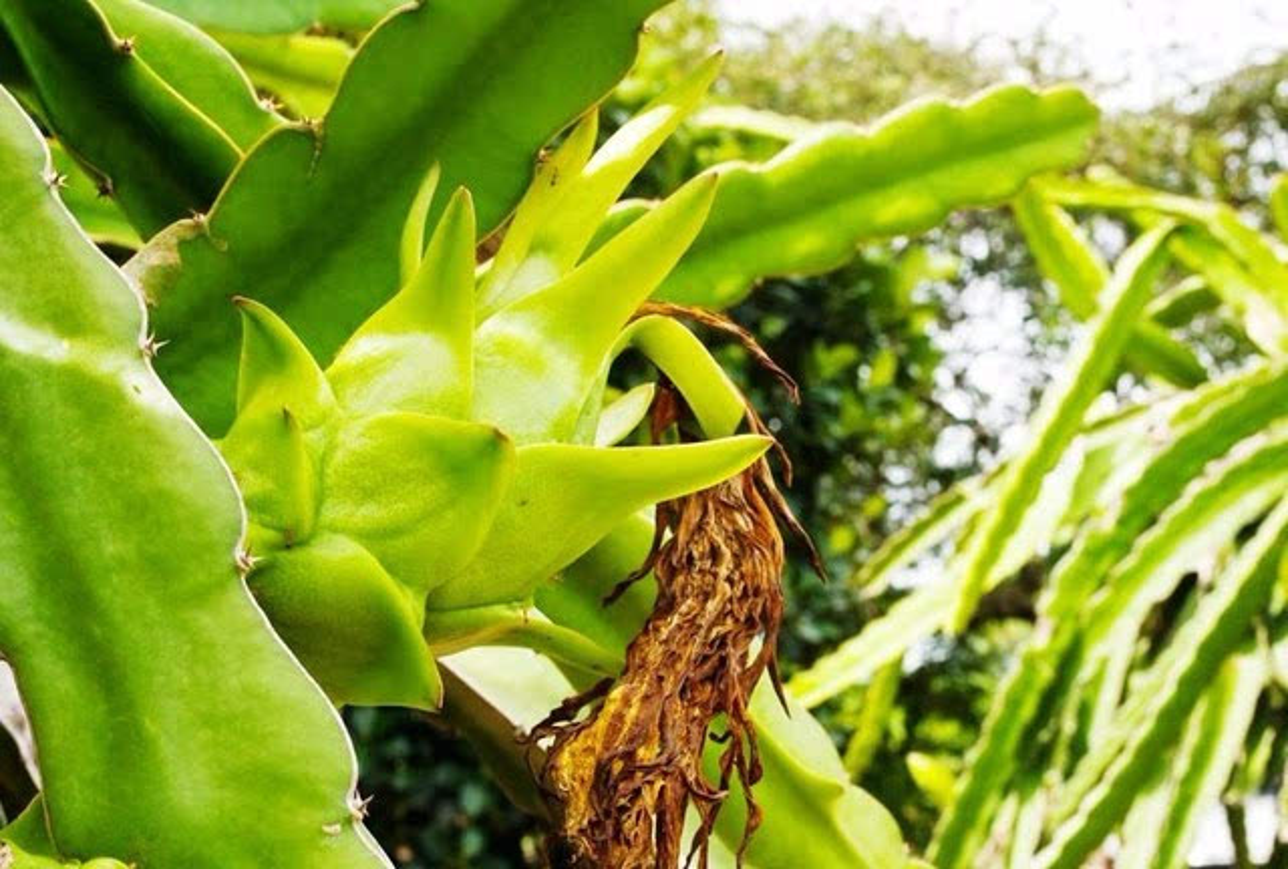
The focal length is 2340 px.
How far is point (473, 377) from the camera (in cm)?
35.7
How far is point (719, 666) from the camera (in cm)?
37.7
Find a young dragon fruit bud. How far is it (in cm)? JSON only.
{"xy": [469, 423], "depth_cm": 33.1}
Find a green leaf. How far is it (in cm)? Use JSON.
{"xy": [874, 188], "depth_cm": 54.0}
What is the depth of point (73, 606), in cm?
31.5
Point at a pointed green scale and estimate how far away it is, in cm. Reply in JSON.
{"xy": [582, 507], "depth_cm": 35.0}
